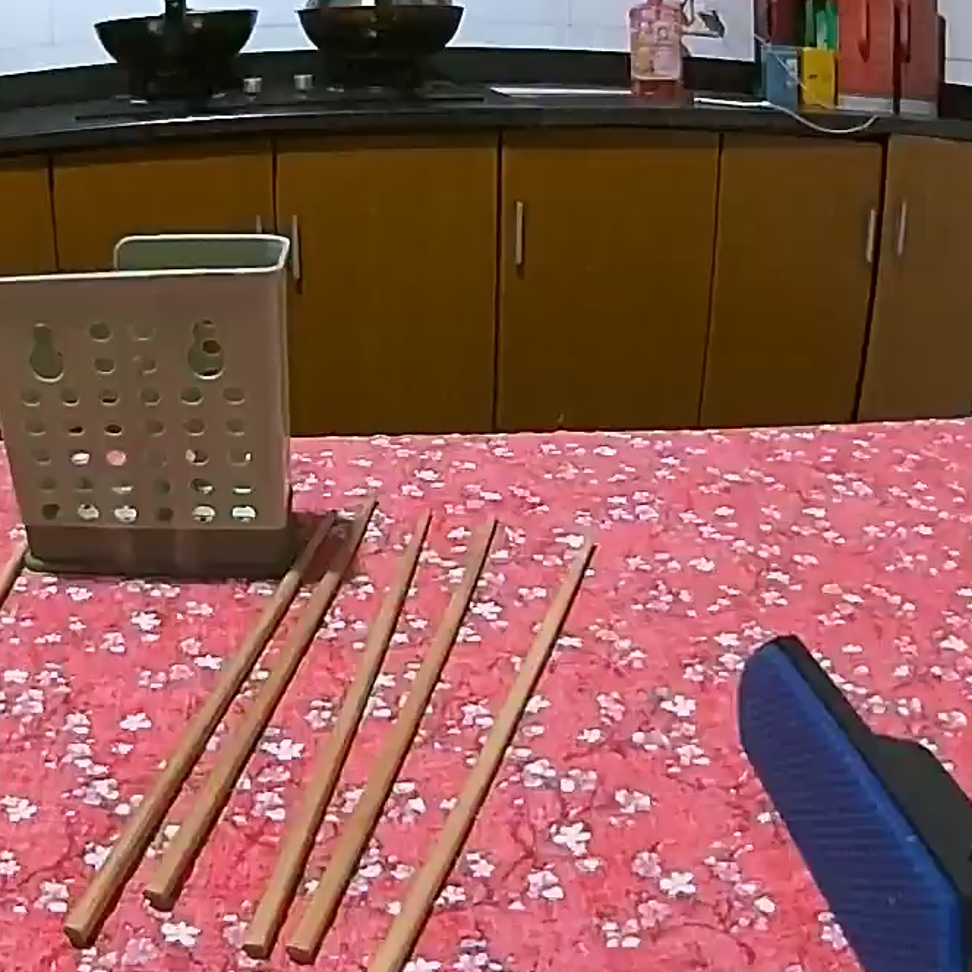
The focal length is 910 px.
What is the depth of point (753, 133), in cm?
150.5
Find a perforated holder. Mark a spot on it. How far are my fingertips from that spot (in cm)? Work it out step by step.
Where the fingertips would meet: at (373, 642), depth: about 12.9 cm
Perforated holder: at (144, 376), depth: about 37.0 cm
Forward = object depth - fingertip depth = 37.0 - 12.9 = 24.1 cm
Right of the fingertips: about -9.4 cm
Down from the fingertips: about -4.3 cm
Total distance = sqrt(forward^2 + right^2 + down^2) = sqrt(24.1^2 + (-9.4)^2 + (-4.3)^2) = 26.2 cm
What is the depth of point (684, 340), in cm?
163.5
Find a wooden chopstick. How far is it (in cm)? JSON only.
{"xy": [436, 865], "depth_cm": 24.4}
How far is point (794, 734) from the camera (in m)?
0.090
